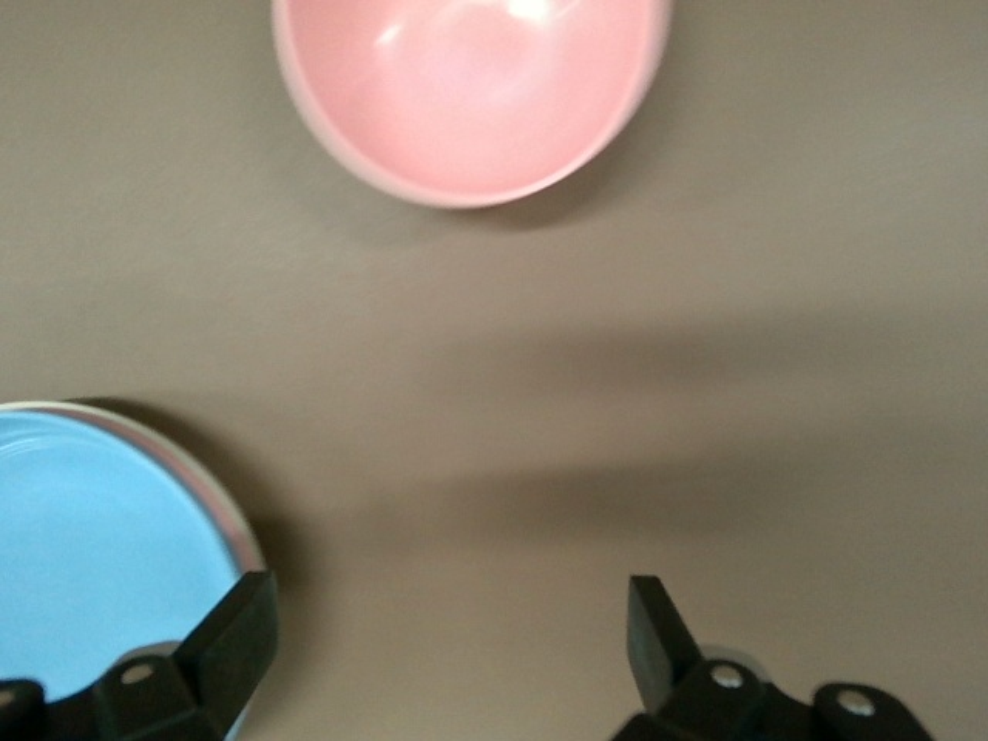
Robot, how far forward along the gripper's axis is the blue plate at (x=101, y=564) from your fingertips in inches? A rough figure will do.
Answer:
roughly 5 inches
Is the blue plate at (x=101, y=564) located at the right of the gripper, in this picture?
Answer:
no
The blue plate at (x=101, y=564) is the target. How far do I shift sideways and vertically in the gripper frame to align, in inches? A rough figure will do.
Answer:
left: 7 inches, down: 2 inches
